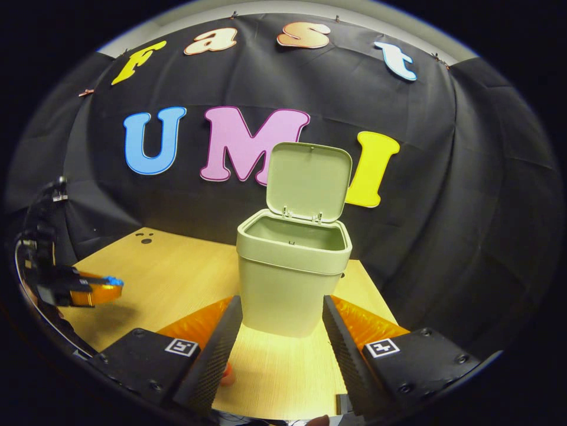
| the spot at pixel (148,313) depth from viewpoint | 34 centimetres |
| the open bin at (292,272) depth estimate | 30 centimetres |
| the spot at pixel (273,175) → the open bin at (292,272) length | 26 centimetres |
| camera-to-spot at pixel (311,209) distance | 46 centimetres |
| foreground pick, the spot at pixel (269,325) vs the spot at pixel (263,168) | The spot at pixel (269,325) |
